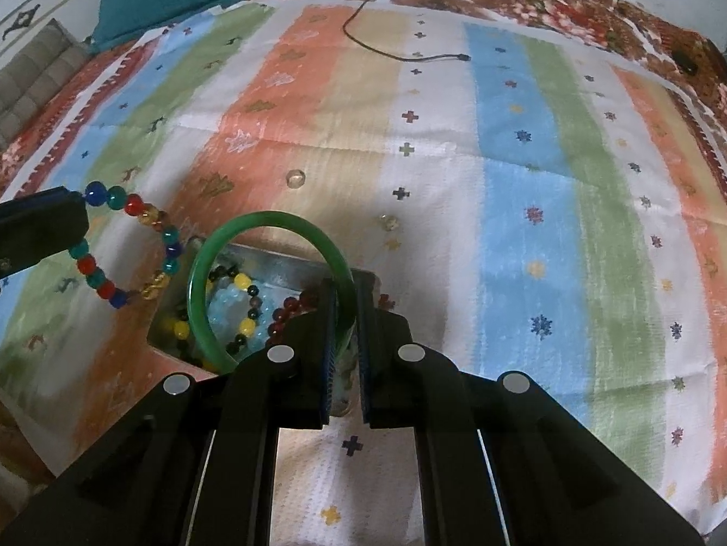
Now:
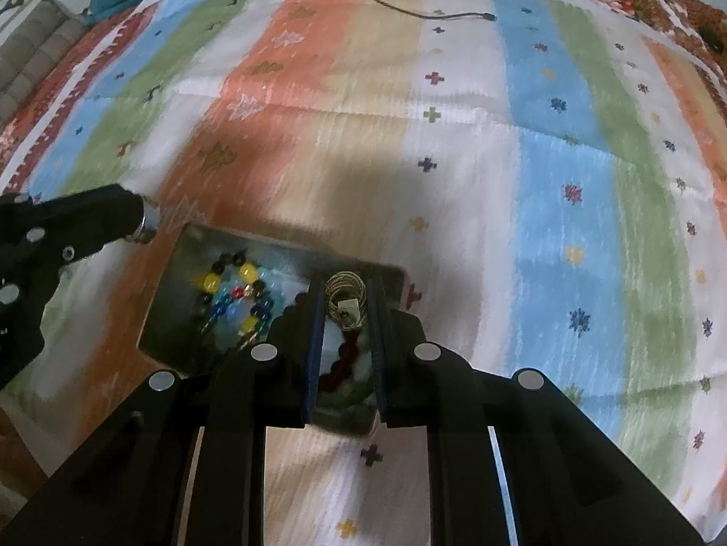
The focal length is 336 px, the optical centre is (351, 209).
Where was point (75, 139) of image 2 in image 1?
[81, 162]
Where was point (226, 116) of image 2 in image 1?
[223, 149]
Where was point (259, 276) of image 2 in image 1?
[253, 284]
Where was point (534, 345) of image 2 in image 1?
[498, 347]
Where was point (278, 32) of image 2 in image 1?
[271, 73]
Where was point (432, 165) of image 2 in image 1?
[405, 194]
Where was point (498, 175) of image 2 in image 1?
[464, 201]
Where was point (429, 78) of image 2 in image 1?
[405, 116]
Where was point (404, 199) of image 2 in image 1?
[379, 223]
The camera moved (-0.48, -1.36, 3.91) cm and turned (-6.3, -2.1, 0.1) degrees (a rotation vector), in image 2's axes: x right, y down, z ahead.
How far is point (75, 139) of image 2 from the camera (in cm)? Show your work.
In image 1: (81, 162)
Lens distortion: too large to triangulate
Depth ≈ 33.7 cm
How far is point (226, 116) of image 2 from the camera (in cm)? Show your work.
In image 1: (223, 149)
Lens distortion: too large to triangulate
Depth ≈ 32.2 cm
